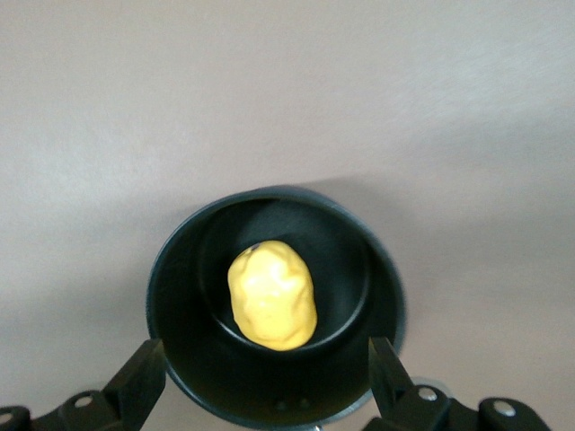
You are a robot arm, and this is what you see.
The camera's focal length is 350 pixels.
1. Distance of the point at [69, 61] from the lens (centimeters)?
28.6
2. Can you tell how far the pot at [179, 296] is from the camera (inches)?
10.7
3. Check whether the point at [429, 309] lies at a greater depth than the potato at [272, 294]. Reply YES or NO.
YES
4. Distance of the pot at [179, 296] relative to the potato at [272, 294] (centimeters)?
7.8
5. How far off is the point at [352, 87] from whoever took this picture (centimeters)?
27.6
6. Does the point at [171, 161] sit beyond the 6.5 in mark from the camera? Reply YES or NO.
YES
